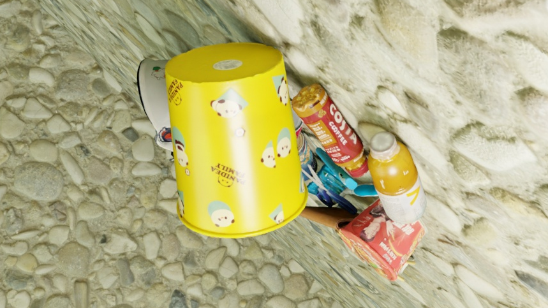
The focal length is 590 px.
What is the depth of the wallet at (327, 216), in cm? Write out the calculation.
Edges: (304, 207), (349, 222)
Physical size parallel to the image plane ≈ 9.8 cm
Size in pixels = √((349 − 304)² + (222 − 207)²) = 47 px
Distance = focal length × physical size / size in pixels = 590 × 9.8 / 47 = 123.0 cm
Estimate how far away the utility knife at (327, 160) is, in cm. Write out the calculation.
Edges: (304, 134), (356, 187)
Physical size parallel to the image plane ≈ 13.7 cm
Size in pixels = √((356 − 304)² + (187 − 134)²) = 74 px
Distance = focal length × physical size / size in pixels = 590 × 13.7 / 74 = 109.2 cm
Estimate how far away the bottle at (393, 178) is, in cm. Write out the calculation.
Edges: (381, 131), (409, 223)
Physical size parallel to the image plane ≈ 14.3 cm
Size in pixels = √((409 − 381)² + (223 − 131)²) = 96 px
Distance = focal length × physical size / size in pixels = 590 × 14.3 / 96 = 87.9 cm
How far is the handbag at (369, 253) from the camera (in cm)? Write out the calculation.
Edges: (339, 236), (414, 261)
Physical size parallel to the image plane ≈ 17.0 cm
Size in pixels = √((414 − 339)² + (261 − 236)²) = 79 px
Distance = focal length × physical size / size in pixels = 590 × 17.0 / 79 = 127.0 cm
